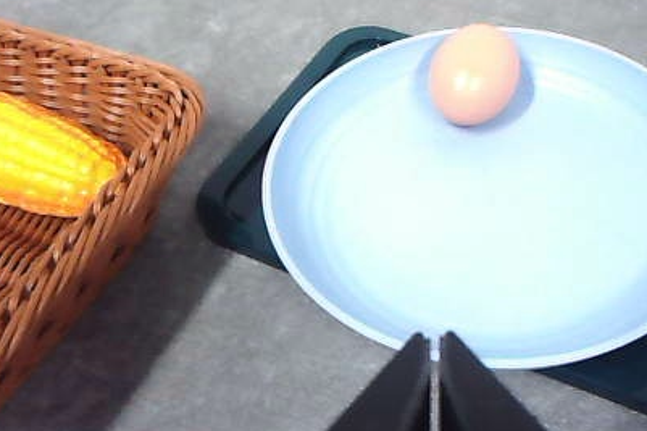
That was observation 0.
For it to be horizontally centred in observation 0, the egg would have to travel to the left.
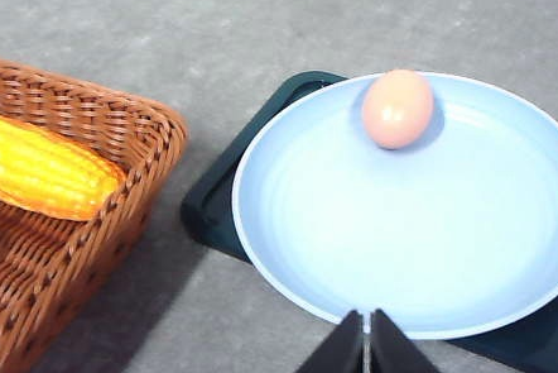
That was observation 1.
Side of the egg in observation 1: right.
